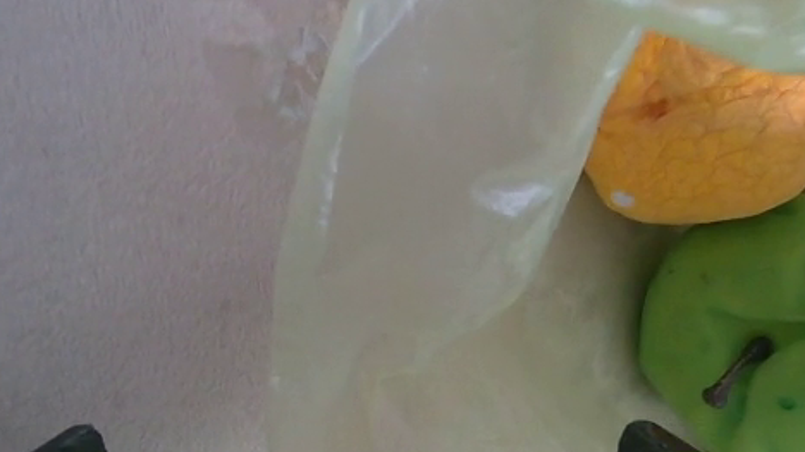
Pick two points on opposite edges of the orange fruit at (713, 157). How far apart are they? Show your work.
Real size ≈ 3.8 cm
Opposite edges: (699, 223), (734, 65)
Size in pixels = √((734 - 699)² + (223 - 65)²) = 162 px
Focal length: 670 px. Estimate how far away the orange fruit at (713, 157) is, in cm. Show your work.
Depth = focal length × real size / size in pixels = 670 × 3.8 / 162 = 15.7 cm
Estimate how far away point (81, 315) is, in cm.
11.6
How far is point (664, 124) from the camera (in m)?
0.15
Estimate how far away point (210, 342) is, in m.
0.13
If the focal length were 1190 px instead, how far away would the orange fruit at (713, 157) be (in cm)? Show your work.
Depth = focal length × real size / size in pixels = 1190 × 3.8 / 162 = 27.9 cm
